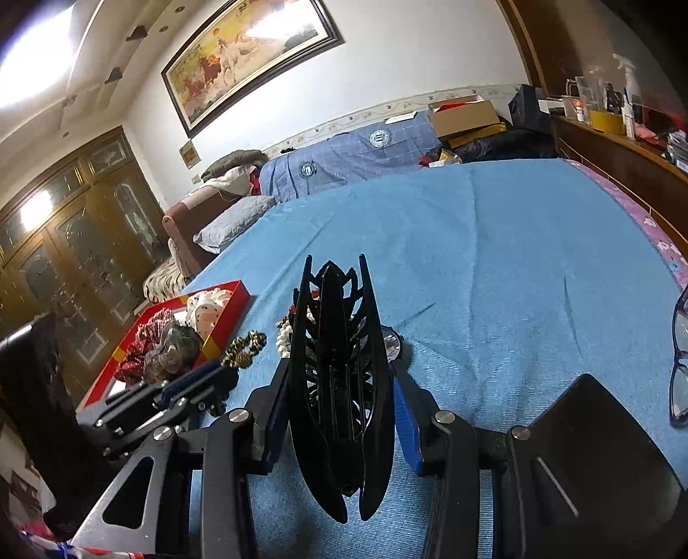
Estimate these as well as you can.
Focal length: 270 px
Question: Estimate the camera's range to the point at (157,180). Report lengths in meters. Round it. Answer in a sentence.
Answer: The point at (157,180) sits 2.8 metres from the camera.

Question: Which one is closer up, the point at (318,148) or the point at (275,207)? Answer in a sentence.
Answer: From the camera's viewpoint, the closer of the point at (318,148) and the point at (275,207) is the point at (275,207).

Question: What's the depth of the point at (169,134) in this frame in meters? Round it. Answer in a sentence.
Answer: Along the camera's viewing axis, the point at (169,134) is 2.2 metres out.

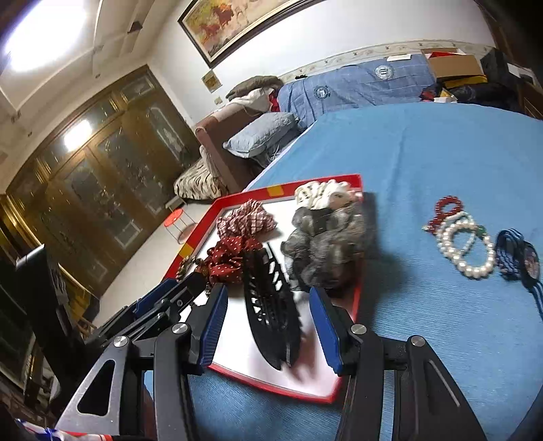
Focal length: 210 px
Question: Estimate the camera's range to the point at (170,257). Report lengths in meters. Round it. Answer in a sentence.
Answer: The point at (170,257) sits 2.2 metres from the camera.

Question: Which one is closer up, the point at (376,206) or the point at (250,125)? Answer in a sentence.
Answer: From the camera's viewpoint, the closer of the point at (376,206) and the point at (250,125) is the point at (376,206).

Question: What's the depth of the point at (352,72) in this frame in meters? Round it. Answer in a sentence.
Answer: Along the camera's viewing axis, the point at (352,72) is 1.1 metres out.

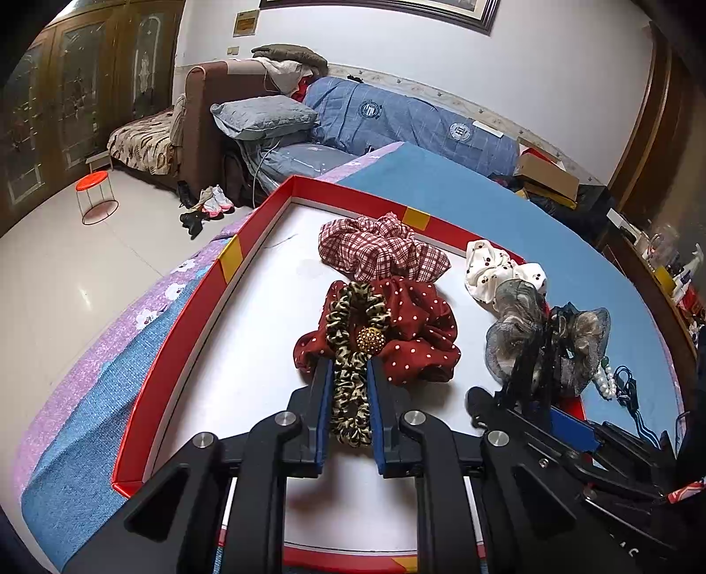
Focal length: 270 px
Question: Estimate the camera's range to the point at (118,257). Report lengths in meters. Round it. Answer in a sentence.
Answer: The point at (118,257) sits 1.1 metres from the camera.

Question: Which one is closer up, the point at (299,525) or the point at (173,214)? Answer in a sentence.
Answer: From the camera's viewpoint, the closer of the point at (299,525) and the point at (173,214) is the point at (299,525).

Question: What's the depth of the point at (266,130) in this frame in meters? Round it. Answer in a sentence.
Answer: Along the camera's viewing axis, the point at (266,130) is 1.2 metres out.

